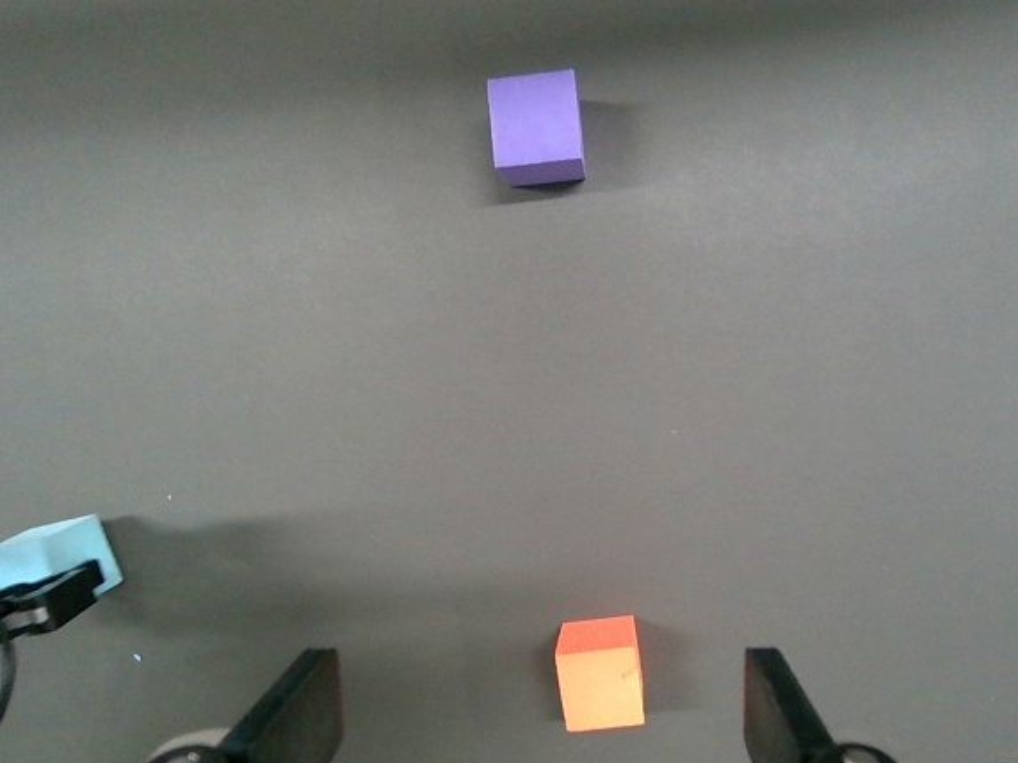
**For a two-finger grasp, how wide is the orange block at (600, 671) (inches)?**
2.5 in

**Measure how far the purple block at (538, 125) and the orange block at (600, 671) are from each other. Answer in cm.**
39.6 cm

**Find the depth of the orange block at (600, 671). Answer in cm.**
51.6 cm

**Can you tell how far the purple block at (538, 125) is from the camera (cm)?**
47.0 cm

